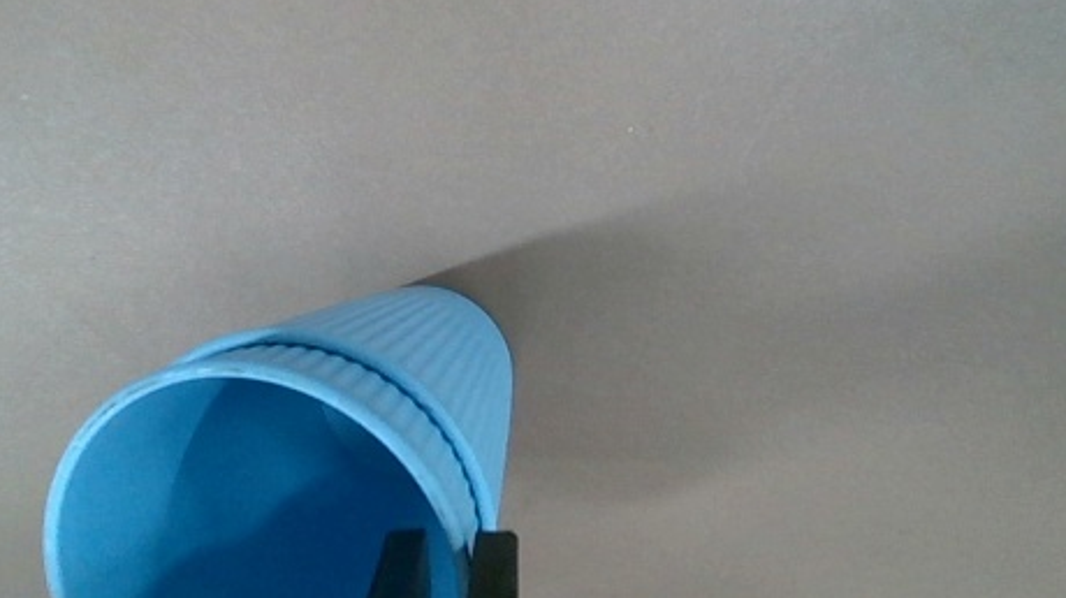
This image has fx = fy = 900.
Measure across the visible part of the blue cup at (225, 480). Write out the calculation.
Physical size ≈ 7.8 cm
Endpoints: (64, 457), (498, 521)
Size in pixels = √((498 − 64)² + (521 − 457)²) = 439 px
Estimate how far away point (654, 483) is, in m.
0.277
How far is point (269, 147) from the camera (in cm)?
27.2
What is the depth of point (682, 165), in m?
0.257
